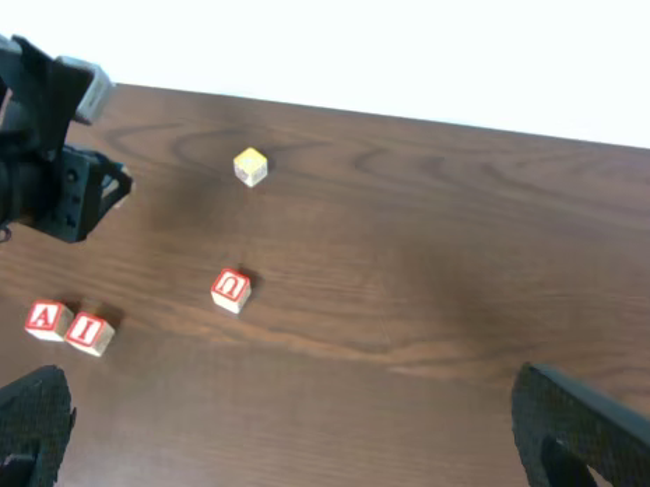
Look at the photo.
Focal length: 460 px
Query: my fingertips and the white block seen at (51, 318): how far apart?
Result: Around 16.7 inches to the white block seen at (51, 318).
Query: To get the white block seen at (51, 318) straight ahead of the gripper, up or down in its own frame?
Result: In the tool frame, the vertical direction toward the white block seen at (51, 318) is down.
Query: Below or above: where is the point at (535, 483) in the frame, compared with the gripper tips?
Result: In the frame, the point at (535, 483) is below the gripper tips.
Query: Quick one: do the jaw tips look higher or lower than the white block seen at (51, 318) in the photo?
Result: The jaw tips are lower in the photo.
